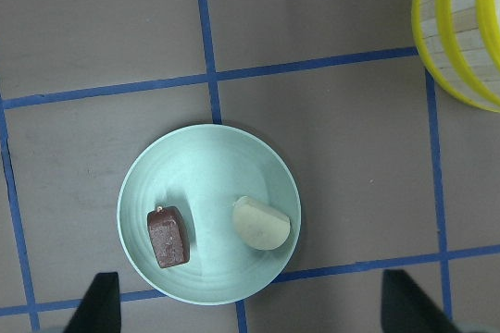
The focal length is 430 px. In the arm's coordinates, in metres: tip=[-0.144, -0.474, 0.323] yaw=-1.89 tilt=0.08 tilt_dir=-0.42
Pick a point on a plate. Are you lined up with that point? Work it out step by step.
Plate: at (202, 163)
Spot straight below the gripper: (226, 171)
Error right in the image ≈ -0.027 m
Error up in the image ≈ 0.010 m
Image right, in the arm's axes = (cos(yaw), sin(yaw)) = (cos(-1.89), sin(-1.89)) = (-0.314, -0.949)
Image up, in the arm's axes = (-sin(yaw), cos(yaw)) = (0.949, -0.314)
Move = error right · image right + error up · image up = -0.027 · (-0.314, -0.949) + 0.010 · (0.949, -0.314) = (0.018, 0.022) m
New position = tip + move = (-0.144, -0.474) + (0.018, 0.022) = (-0.126, -0.452) m
Length of the move = √(0.018² + 0.022²) = 0.028 m
Lined up (within 0.02 m)? 0.028 ≥ 0.02, so no
